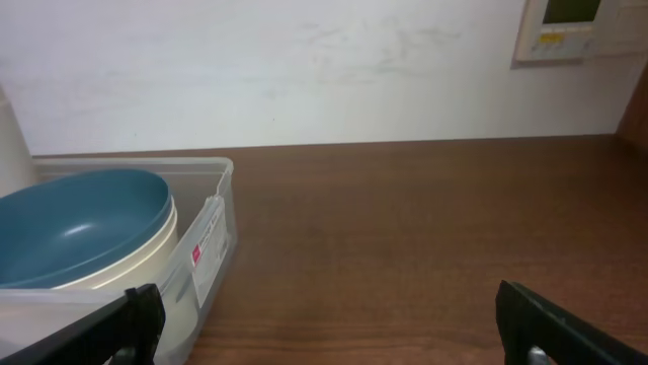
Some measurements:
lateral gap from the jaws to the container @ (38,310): 171 mm left
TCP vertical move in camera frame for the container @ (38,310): down
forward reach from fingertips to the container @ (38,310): 73 mm
